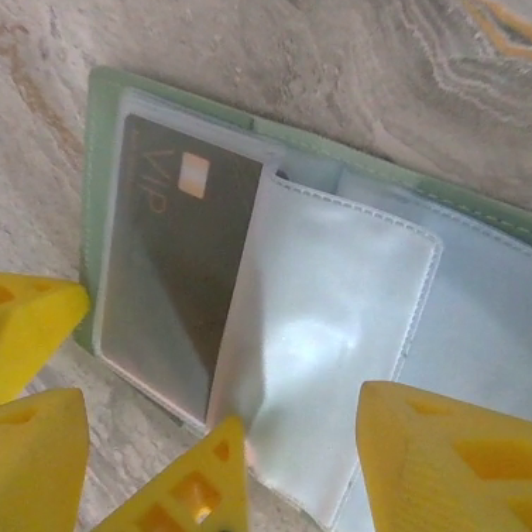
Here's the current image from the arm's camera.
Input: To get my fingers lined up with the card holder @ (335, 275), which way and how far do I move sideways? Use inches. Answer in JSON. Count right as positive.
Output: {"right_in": 1.0}
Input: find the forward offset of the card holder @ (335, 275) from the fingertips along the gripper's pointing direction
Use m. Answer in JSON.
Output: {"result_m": 0.036}
